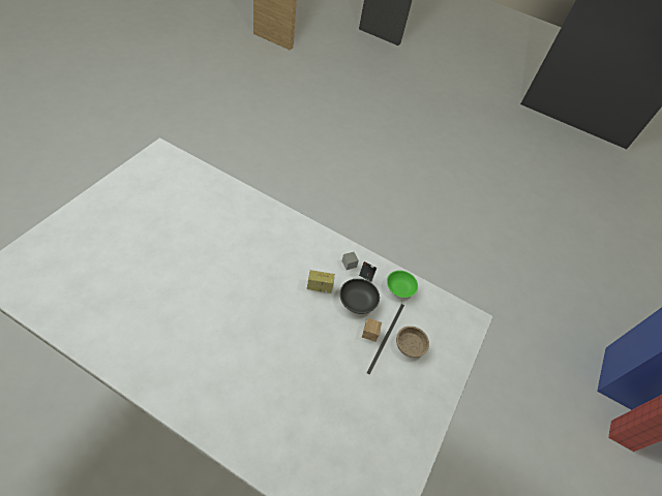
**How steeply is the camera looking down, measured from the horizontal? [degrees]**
approx. 52°

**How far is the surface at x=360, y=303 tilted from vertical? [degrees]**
approx. 89°

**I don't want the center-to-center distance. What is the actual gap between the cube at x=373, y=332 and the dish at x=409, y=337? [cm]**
approx. 4 centimetres

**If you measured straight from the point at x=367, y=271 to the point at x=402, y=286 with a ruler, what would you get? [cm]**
approx. 11 centimetres

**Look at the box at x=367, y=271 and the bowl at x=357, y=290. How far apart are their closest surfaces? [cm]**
approx. 2 centimetres

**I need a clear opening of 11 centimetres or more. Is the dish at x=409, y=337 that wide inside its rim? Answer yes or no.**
no

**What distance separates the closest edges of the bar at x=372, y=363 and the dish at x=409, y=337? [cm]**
approx. 2 centimetres

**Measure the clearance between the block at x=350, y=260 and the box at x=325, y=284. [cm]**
approx. 6 centimetres

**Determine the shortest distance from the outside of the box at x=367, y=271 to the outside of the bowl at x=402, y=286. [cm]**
approx. 3 centimetres

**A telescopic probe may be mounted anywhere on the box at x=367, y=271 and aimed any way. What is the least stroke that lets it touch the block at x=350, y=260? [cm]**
approx. 2 centimetres

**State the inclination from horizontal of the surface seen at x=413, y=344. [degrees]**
approx. 0°

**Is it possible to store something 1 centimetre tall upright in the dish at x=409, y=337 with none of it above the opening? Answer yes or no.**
yes

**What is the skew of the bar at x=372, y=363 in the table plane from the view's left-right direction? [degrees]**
approx. 62°

